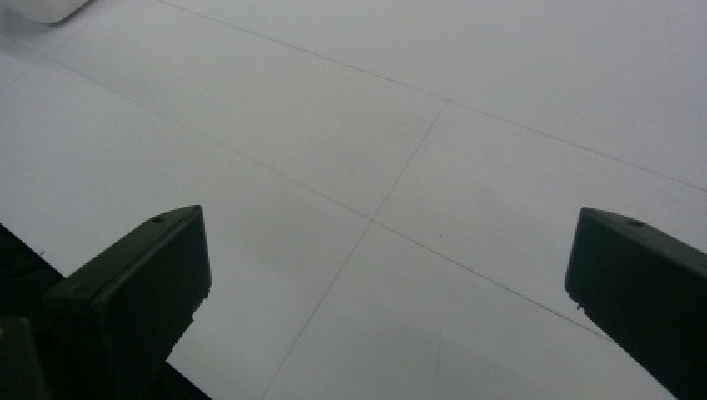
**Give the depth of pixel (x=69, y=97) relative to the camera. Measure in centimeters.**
26.5 centimeters

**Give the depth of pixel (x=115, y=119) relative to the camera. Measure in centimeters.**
24.9 centimeters

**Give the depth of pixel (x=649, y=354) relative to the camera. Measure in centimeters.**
7.1 centimeters

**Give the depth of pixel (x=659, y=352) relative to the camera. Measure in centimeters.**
6.9 centimeters

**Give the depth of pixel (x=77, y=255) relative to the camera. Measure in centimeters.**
20.2 centimeters

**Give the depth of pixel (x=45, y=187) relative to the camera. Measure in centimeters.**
22.8 centimeters

